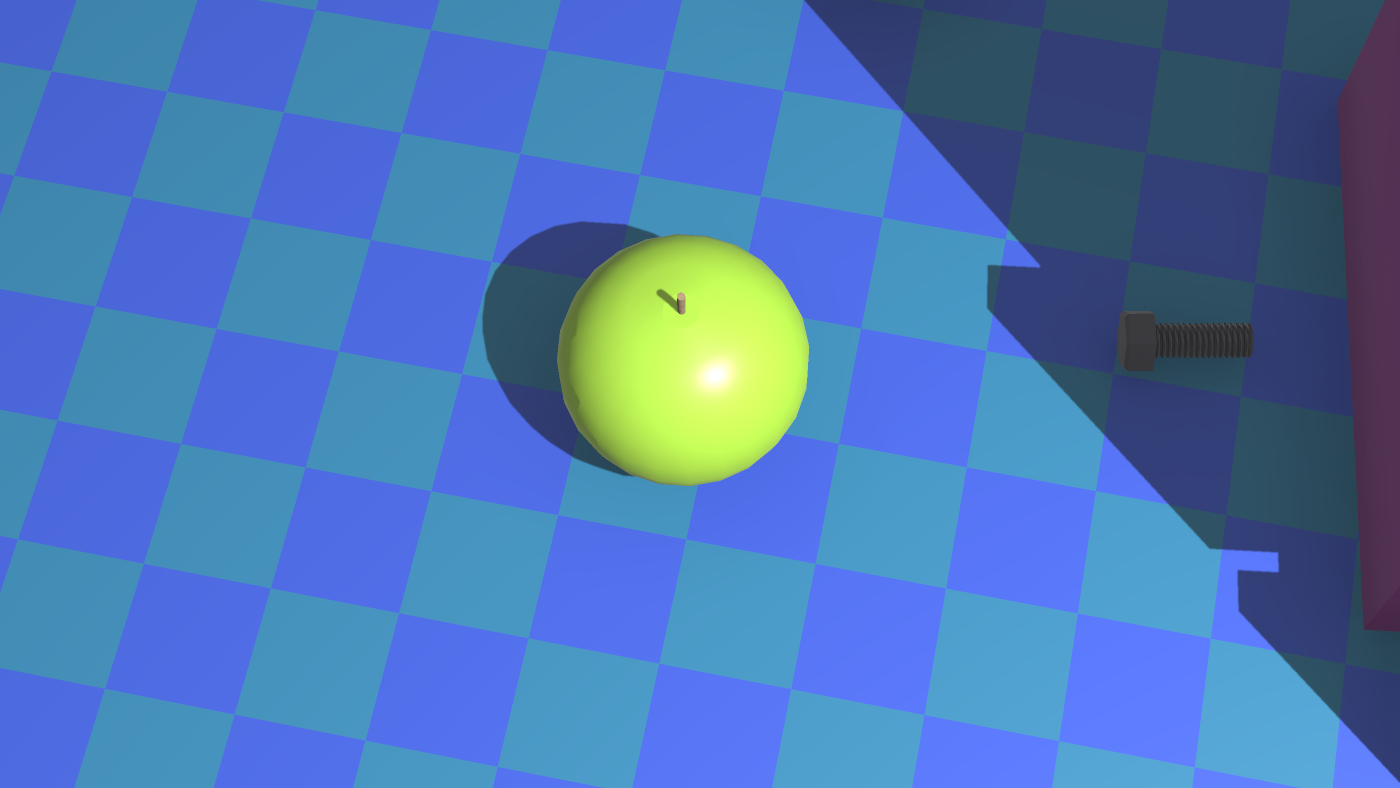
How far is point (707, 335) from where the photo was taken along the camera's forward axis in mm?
717

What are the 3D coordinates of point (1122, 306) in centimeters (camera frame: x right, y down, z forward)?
(14.2, -2.9, 79.9)

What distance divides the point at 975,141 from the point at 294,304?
240mm

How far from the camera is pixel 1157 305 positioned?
799 millimetres

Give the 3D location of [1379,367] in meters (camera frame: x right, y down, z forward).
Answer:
(0.214, -0.008, 0.752)

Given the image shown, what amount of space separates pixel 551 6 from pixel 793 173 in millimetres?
108

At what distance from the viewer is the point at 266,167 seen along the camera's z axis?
82.2 centimetres

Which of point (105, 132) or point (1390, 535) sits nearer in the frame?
point (1390, 535)

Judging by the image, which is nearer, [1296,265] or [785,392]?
[785,392]

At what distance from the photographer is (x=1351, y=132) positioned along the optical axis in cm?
80.6

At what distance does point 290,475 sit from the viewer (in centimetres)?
77.8

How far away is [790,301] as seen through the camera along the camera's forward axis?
2.434ft

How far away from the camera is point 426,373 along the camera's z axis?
0.792 metres

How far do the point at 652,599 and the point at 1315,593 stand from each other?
211mm

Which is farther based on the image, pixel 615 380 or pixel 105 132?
pixel 105 132

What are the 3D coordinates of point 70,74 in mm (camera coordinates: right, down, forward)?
(-221, -112, 838)

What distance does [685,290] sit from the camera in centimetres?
72.2

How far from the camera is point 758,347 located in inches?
28.41

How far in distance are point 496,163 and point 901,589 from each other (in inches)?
8.07

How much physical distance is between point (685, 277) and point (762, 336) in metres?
0.030

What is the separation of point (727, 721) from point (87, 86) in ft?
1.049
